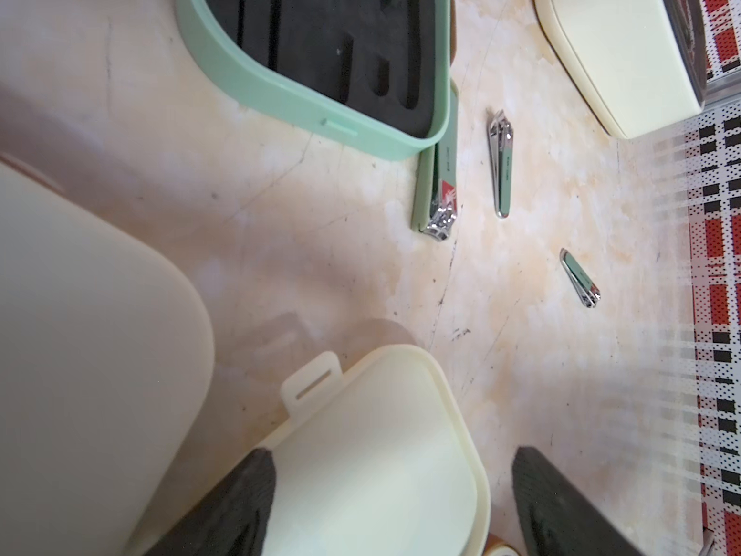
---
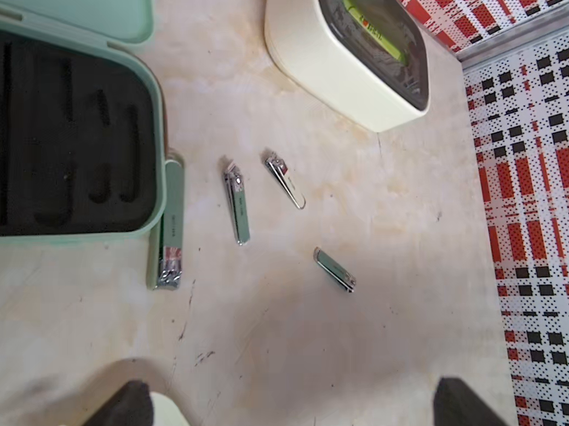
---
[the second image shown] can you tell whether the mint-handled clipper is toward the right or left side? left
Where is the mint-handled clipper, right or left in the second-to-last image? right
